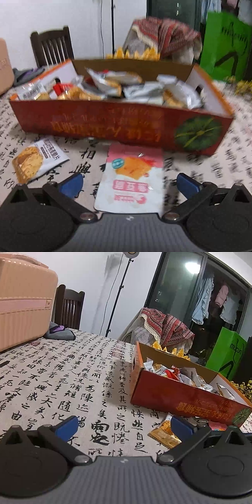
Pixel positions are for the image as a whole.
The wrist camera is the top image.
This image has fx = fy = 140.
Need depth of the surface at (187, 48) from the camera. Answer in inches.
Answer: approximately 37.1 in
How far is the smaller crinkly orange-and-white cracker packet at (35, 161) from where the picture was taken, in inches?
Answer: approximately 6.4 in
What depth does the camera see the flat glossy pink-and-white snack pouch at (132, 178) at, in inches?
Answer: approximately 6.0 in
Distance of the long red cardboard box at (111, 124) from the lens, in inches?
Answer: approximately 6.8 in
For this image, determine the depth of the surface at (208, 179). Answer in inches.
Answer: approximately 5.9 in
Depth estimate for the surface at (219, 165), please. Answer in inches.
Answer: approximately 6.4 in
